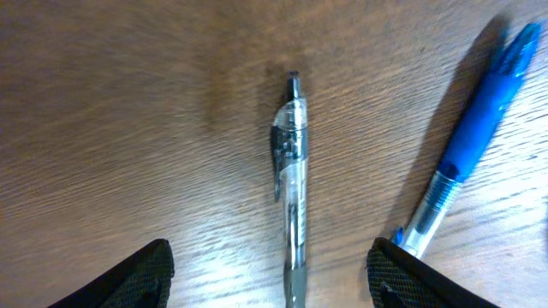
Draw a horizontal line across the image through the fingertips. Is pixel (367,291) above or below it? Pixel (367,291) appears below the fingertips in the image.
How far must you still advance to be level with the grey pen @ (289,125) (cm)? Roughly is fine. The grey pen @ (289,125): 3 cm.
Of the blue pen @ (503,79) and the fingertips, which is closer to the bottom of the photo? The fingertips are closer to the bottom edge than the blue pen @ (503,79).
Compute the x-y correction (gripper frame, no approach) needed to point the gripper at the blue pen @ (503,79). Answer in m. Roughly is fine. You'd move 0.08 m to the right and 0.05 m up.
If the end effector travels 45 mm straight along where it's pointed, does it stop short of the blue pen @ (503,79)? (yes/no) no
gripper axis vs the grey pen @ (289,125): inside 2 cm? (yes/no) no
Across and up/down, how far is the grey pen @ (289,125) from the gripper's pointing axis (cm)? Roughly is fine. The alignment correction needed for the grey pen @ (289,125) in the gripper frame is 1 cm to the right and 4 cm up.
